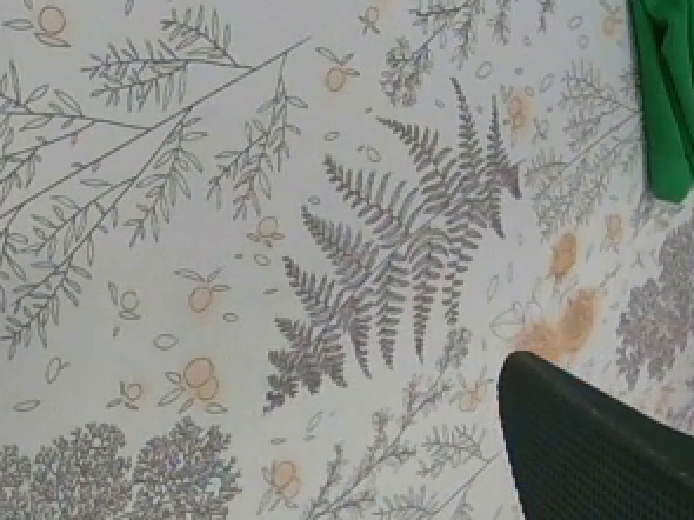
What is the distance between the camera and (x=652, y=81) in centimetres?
45.4

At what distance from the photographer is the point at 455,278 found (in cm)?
38.2

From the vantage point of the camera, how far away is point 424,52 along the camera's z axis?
344 mm

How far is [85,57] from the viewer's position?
24.4 centimetres

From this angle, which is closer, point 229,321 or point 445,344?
point 229,321

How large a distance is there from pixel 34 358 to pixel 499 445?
244 millimetres

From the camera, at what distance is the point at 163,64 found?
0.861ft

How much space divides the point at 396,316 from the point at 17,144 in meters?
0.171

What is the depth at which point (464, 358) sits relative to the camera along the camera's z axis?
15.58 inches

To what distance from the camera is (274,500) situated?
327mm

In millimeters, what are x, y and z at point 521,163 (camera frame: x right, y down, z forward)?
(73, -41, 402)

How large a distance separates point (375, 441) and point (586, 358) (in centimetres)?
15.5

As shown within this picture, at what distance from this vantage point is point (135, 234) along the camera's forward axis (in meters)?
0.265

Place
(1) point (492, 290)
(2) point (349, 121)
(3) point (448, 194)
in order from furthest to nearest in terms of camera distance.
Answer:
(1) point (492, 290) > (3) point (448, 194) > (2) point (349, 121)

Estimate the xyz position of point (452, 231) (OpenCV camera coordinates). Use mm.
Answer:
(41, -11, 375)

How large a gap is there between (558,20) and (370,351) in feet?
0.548

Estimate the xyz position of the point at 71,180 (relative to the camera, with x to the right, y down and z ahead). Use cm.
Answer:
(-7.5, -2.2, 24.7)

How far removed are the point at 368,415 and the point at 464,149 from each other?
0.111 metres

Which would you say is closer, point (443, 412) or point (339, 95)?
point (339, 95)

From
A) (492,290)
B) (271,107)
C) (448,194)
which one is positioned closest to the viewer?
(271,107)

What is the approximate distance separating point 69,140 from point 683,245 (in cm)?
38.6

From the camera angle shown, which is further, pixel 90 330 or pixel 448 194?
pixel 448 194

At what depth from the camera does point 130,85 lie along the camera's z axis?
25.6 centimetres
